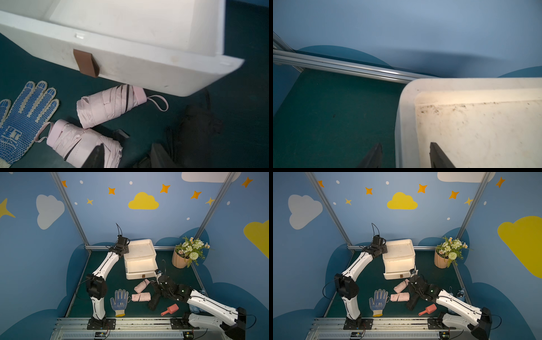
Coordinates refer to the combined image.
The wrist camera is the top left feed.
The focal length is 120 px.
closer one? the surface at (208, 75) / the surface at (168, 82)
Answer: Going with the surface at (208, 75).
How far back from the lens is the surface at (175, 84) in centimetres?
Answer: That's 14.4 centimeters.
depth check: the surface at (221, 167) vs the surface at (42, 36), which is farther
Answer: The surface at (221, 167) is further away.
